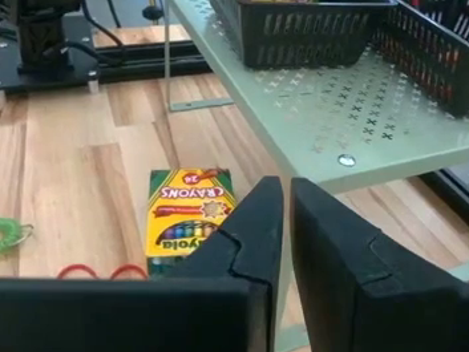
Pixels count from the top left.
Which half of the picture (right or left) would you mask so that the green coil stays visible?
right

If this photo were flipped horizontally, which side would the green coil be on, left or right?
right

